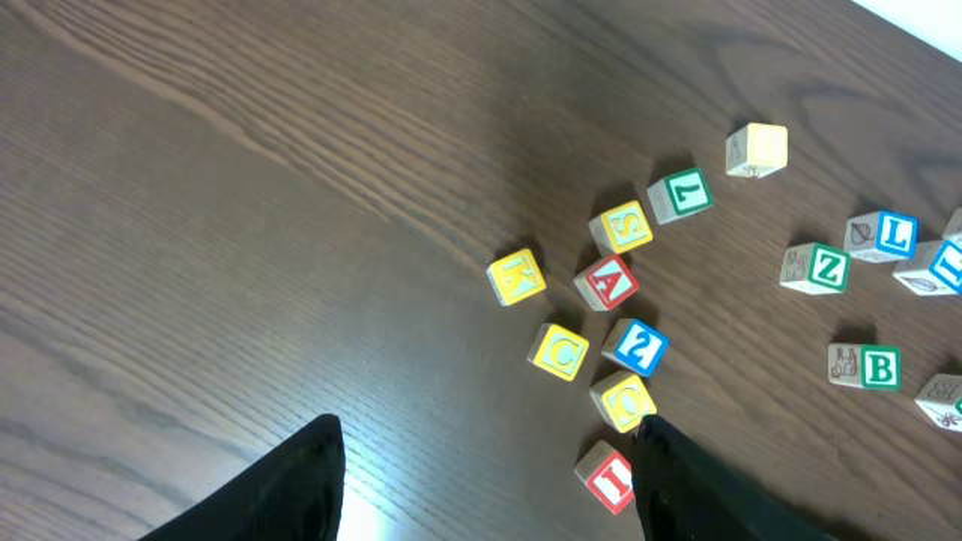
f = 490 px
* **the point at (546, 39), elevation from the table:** 0.0 cm
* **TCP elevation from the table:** 25.8 cm
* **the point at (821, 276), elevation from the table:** 3.1 cm
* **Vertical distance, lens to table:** 35.5 cm
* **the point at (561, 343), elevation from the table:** 3.0 cm
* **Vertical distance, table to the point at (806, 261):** 2.4 cm
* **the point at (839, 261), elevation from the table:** 3.1 cm
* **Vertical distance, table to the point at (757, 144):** 3.1 cm
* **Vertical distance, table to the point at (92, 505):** 0.0 cm
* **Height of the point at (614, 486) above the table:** 3.0 cm
